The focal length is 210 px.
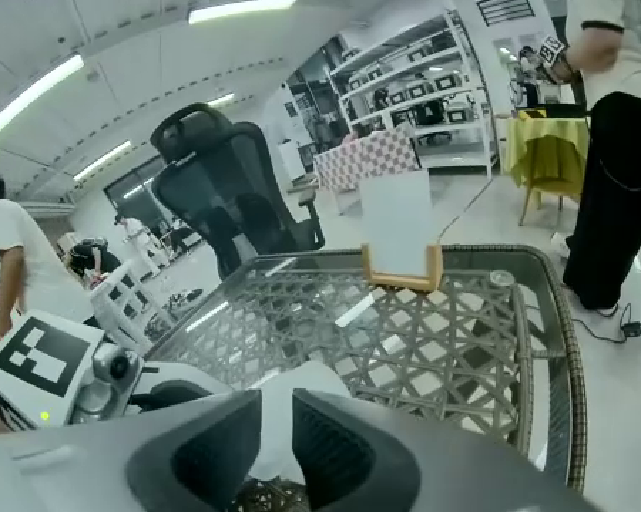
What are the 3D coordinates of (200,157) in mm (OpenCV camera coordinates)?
(-410, -368, 664)

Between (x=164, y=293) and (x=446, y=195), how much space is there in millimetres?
3889

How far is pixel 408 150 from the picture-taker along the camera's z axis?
206.8 centimetres

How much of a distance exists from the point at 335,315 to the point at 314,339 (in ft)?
0.16

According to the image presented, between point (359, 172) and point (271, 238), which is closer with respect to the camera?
point (271, 238)

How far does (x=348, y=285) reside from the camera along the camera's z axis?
1.171 ft

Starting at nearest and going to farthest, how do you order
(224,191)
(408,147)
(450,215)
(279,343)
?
(279,343) < (224,191) < (450,215) < (408,147)

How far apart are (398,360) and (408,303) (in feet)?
0.28

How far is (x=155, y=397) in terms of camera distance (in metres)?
0.11

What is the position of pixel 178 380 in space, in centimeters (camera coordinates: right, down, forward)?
(-11.4, 10.2, 13.2)

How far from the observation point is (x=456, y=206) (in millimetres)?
1921

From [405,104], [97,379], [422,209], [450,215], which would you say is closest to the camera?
[97,379]

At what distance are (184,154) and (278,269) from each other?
568mm

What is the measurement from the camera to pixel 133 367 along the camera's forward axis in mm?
113

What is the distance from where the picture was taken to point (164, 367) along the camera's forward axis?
5.40 inches

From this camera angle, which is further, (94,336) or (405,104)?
(405,104)

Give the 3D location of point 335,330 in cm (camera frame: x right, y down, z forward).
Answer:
(2.2, 10.1, 28.3)

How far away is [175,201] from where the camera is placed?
0.76 metres

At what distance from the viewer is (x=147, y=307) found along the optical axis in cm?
237.3

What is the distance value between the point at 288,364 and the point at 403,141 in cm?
233.5

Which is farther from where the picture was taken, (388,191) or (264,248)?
(264,248)

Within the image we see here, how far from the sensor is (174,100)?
2918mm

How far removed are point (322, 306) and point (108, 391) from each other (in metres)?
0.29
